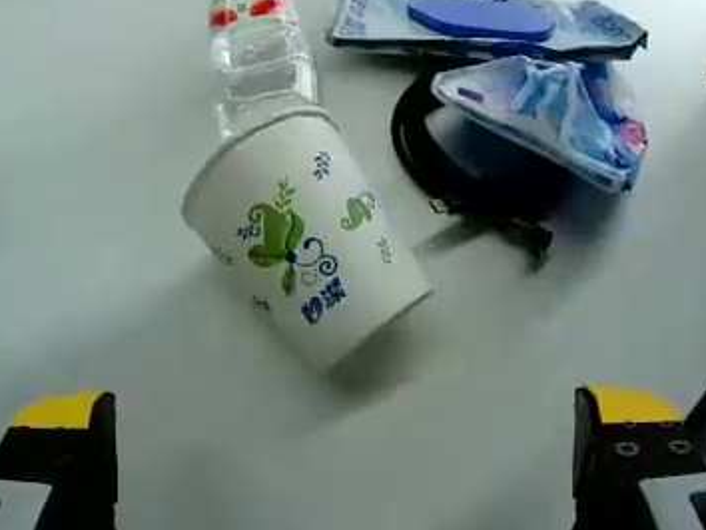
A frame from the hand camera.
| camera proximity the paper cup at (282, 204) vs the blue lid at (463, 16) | The paper cup. |
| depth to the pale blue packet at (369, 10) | 0.27 metres. |
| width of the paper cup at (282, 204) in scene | 0.08 metres. |
